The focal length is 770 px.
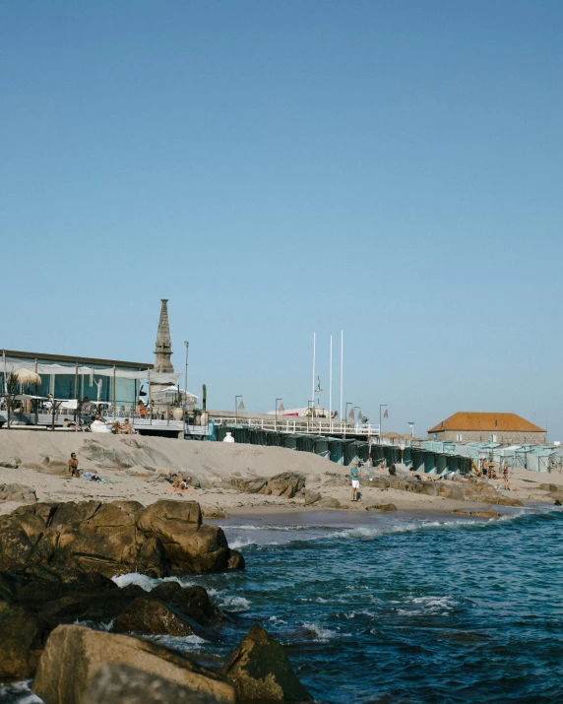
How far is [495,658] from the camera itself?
13.0m

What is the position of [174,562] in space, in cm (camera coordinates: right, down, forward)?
(-265, 522, 1903)

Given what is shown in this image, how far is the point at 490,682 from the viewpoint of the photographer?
1167 centimetres

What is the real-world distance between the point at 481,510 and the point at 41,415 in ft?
82.3

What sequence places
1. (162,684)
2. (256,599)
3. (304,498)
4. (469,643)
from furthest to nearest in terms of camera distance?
1. (304,498)
2. (256,599)
3. (469,643)
4. (162,684)

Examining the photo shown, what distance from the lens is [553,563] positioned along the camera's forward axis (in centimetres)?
2470

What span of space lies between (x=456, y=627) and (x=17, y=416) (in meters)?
32.7

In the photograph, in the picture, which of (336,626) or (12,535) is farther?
(12,535)

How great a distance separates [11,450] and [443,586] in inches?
875

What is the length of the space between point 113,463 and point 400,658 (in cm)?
2532

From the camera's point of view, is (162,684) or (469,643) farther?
(469,643)

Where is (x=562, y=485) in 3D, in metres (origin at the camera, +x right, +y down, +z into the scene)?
(24.87, 11.85, 68.00)

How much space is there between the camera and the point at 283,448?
4872 centimetres

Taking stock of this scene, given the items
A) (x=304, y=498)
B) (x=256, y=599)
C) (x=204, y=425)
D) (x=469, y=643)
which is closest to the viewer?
(x=469, y=643)

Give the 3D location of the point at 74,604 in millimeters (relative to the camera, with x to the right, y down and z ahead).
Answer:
(-3548, 4314, 13156)

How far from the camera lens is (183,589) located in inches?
558

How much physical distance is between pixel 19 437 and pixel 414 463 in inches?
1652

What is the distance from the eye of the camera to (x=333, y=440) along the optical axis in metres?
58.8

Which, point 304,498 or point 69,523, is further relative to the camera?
point 304,498

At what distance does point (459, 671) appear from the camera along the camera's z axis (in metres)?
12.1

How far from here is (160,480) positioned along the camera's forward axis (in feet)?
112

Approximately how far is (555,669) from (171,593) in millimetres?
6694

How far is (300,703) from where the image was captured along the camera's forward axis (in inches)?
395
